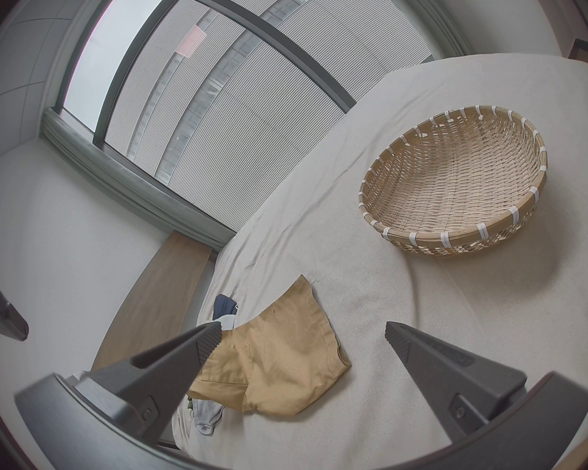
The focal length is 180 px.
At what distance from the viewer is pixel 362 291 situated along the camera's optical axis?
28.7 centimetres

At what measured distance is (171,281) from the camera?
1.131 metres

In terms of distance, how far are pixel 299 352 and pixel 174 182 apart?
1593 mm

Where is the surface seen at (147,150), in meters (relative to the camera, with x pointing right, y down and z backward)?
(-1.232, -0.698, -1.183)

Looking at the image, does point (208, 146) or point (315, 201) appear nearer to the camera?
point (315, 201)

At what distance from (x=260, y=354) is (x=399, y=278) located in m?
0.361

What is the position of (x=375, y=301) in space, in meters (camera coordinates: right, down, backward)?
(0.126, 0.103, -0.255)

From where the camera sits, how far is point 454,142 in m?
0.235

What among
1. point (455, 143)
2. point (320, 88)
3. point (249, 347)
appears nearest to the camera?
point (455, 143)

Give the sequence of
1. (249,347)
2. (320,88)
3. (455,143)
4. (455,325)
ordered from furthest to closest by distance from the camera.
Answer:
(320,88)
(249,347)
(455,143)
(455,325)

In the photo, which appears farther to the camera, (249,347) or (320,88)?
(320,88)

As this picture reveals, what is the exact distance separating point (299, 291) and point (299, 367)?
0.161m

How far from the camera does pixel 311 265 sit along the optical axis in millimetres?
448

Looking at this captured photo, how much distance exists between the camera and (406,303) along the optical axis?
8.32 inches

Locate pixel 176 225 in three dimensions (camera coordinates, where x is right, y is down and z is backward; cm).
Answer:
(-99.8, -8.0, -138.5)

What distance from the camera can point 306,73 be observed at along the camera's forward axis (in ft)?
3.123

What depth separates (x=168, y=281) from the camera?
1.117 metres

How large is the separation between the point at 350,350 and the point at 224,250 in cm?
144.9

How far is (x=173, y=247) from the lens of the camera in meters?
1.322

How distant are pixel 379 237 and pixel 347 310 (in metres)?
0.146

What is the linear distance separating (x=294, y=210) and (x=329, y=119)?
86.6cm

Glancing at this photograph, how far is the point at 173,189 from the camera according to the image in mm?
1371

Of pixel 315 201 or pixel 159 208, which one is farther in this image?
pixel 159 208
